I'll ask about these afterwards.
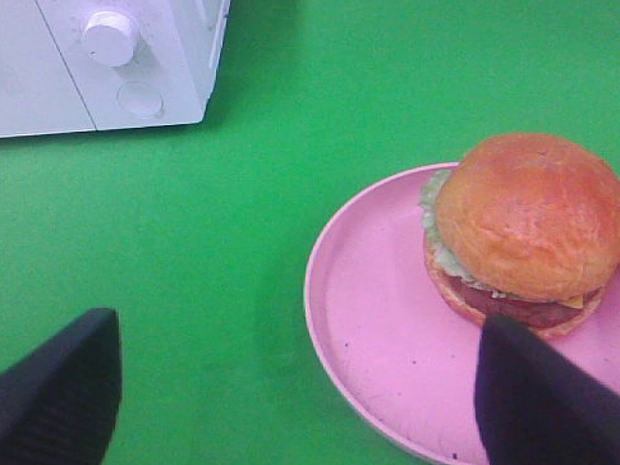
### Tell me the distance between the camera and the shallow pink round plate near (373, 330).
Close to 405mm.

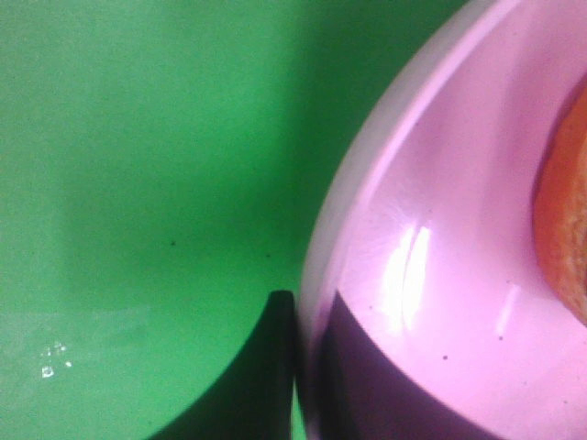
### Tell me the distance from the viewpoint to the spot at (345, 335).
Depth: 93mm.

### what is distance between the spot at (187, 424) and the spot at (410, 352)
Around 92mm, point to point.

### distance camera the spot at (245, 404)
Approximately 67mm.

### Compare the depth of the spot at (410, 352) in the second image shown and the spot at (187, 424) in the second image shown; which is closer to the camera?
The closer one is the spot at (187, 424) in the second image shown.

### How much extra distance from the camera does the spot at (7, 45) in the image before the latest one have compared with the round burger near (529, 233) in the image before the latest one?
Just about 149mm.

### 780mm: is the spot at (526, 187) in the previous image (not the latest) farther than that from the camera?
No.

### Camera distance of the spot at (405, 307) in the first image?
Around 412mm.

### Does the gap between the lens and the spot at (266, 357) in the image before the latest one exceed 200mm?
Yes.

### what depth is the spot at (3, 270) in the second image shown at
The depth is 129mm.

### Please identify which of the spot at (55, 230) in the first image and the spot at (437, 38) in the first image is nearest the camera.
I'd say the spot at (55, 230) in the first image.

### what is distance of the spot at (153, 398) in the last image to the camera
Somewhere near 153mm.

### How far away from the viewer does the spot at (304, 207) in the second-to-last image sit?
Roughly 475mm from the viewpoint.

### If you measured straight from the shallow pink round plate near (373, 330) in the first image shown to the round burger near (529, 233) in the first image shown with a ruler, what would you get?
Around 127mm, point to point.

